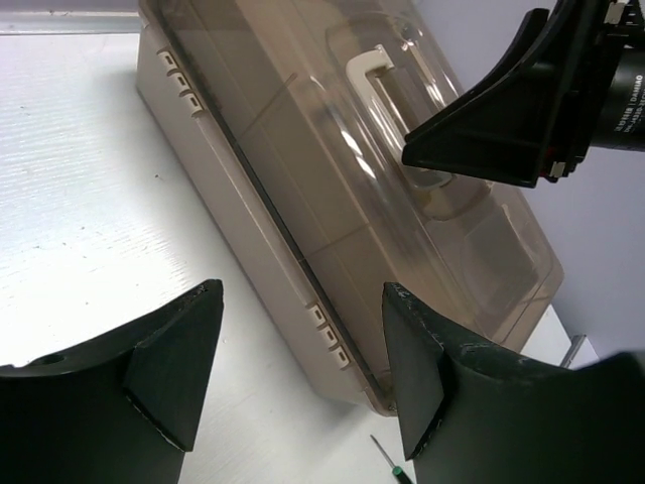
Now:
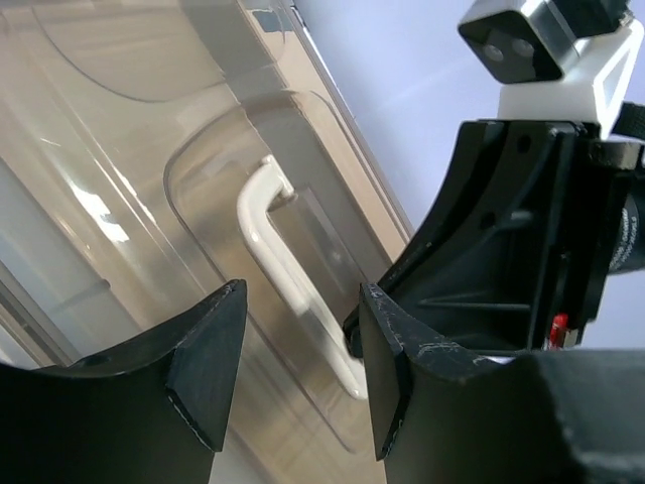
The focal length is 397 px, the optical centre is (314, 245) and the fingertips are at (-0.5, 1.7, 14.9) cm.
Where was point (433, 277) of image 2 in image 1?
[469, 116]
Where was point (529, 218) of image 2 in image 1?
[551, 69]
